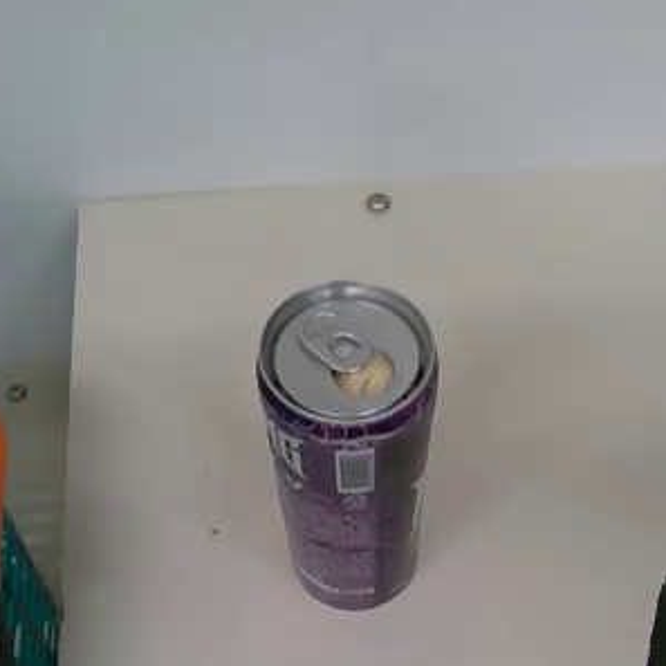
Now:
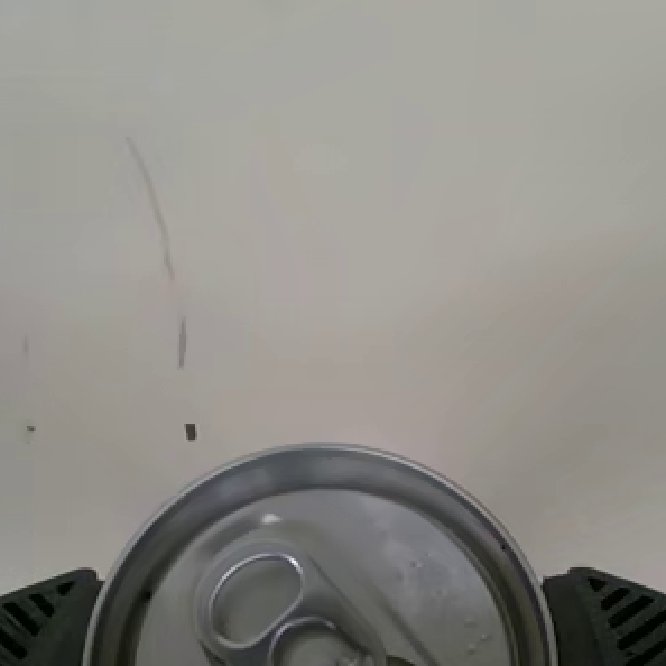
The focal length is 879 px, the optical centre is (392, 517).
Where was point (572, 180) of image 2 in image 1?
[615, 339]
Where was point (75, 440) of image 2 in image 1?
[249, 541]
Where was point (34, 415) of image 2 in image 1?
[217, 523]
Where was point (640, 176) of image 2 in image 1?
[665, 334]
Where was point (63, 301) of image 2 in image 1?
[235, 439]
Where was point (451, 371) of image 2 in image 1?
[536, 480]
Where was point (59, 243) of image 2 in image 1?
[229, 397]
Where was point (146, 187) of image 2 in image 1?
hidden
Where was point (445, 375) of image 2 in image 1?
[532, 484]
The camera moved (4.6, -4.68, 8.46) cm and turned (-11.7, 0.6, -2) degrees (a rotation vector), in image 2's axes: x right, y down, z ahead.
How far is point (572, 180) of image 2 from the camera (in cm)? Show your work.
In image 1: (615, 339)
Lens distortion: small
With the camera's turn undone = (615, 339) rotated by (11.7, -0.6, 2) degrees = (629, 151)
Shift in x = 629 - 572 = 57 px
Pixels from centre = 629 - 392 = 237 px
Depth = (focal length * move right - pixels from centre * move ahead) / shift = (879 * 4.6 - 237 * 8.46) / 57 = (4043.4 - 2005.02) / 57 = 2038.38 / 57 = 35.8 cm
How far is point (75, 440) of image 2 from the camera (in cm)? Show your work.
In image 1: (249, 541)
Lens distortion: small
With the camera's turn undone = (249, 541) rotated by (11.7, -0.6, 2) degrees = (240, 354)
Shift in x = 240 - 75 = 165 px
Pixels from centre = 240 - 392 = -152 px
Depth = (focal length * move right - pixels from centre * move ahead) / shift = (879 * 4.6 - (-152) * 8.46) / 165 = (4043.4 - (-1285.92)) / 165 = 5329.32 / 165 = 32.3 cm
